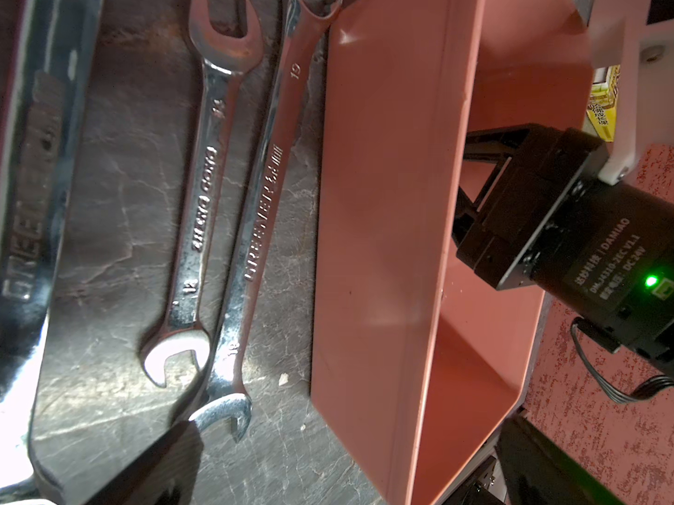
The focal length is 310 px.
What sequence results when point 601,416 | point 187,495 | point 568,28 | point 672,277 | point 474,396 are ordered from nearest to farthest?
point 187,495 → point 672,277 → point 568,28 → point 474,396 → point 601,416

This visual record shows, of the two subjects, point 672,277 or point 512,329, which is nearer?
point 672,277

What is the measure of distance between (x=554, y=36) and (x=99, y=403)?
0.281 meters

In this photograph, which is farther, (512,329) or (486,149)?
(512,329)

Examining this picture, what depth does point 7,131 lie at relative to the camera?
0.311 ft

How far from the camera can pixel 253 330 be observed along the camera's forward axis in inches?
6.57

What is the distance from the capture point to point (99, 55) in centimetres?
10.6

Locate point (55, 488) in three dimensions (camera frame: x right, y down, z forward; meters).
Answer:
(-0.108, 0.085, 0.123)

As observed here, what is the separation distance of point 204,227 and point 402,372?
102mm

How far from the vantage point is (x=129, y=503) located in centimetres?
6.8

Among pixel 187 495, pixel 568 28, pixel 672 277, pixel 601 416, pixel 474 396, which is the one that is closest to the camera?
pixel 187 495

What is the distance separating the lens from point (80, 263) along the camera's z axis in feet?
0.375

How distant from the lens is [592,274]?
130mm

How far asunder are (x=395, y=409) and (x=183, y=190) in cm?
12.6

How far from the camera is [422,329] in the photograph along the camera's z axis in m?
0.123

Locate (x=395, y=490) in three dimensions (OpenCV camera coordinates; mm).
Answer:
(27, 102, 141)

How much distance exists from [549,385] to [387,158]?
2.536 ft

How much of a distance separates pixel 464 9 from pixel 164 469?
0.152 m

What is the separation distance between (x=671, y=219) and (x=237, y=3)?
0.632 ft

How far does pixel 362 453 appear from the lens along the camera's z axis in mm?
161

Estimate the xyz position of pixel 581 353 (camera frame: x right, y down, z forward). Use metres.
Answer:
(0.495, 0.191, 0.607)

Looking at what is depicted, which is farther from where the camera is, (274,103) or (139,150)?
(274,103)

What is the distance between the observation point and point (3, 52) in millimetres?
92
